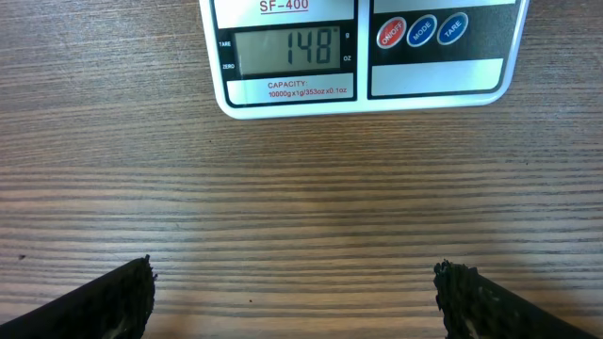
Prompt: TCP to the display at (281, 51), side/vertical/depth components?
Response: Go 10 mm left, 59 mm up and 89 mm forward.

Prompt: Please report the up or down distance, in the wrist camera image, between the gripper's pointing line and the scale at (313, 56).
Response: Approximately 56 mm up.

Prompt: lateral offset of the scale at (313, 56) from the gripper fingers?
Response: It comes to 6 mm right.

Prompt: tcp to the scale at (313, 56) along the approach axis, how far
Response: About 89 mm along the axis.

